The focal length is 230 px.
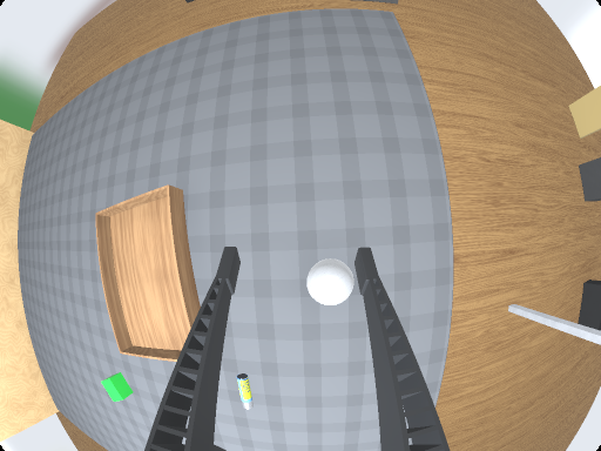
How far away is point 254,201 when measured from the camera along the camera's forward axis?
0.25m

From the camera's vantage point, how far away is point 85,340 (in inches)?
10.64

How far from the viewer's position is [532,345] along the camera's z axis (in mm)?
905

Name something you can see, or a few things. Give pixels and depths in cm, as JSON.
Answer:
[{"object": "block", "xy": [117, 386], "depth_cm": 23.2}, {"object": "battery", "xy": [244, 390], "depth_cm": 22.4}, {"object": "tray", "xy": [148, 274], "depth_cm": 25.6}, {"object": "ball", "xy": [330, 282], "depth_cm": 19.3}]

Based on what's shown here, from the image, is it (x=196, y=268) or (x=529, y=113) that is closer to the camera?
(x=196, y=268)

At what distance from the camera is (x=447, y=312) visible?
0.724 ft

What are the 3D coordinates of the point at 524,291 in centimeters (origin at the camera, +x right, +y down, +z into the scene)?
(145.3, 43.1, 95.7)

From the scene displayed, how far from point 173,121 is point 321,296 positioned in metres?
0.30

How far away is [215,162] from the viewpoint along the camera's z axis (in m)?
0.26

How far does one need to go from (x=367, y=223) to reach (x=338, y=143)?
94 millimetres

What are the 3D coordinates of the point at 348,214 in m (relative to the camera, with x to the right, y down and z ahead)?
(0.050, -0.012, 0.240)

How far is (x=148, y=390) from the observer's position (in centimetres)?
25.1

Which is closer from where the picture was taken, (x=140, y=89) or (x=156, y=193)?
(x=156, y=193)

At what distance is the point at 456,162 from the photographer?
1064mm

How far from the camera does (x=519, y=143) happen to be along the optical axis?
1016 mm

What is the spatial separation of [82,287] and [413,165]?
1.814 ft

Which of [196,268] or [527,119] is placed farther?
[527,119]

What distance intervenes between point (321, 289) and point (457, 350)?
137.0cm
